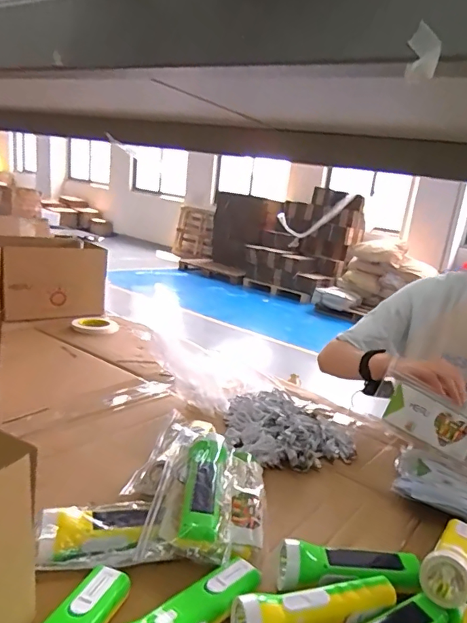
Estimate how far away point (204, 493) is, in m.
0.561
